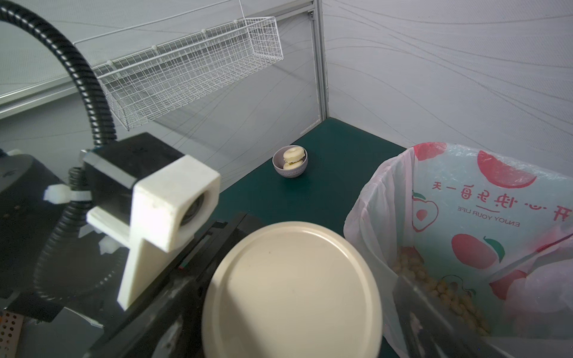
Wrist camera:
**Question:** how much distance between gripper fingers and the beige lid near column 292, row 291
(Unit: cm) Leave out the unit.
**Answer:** 0.5

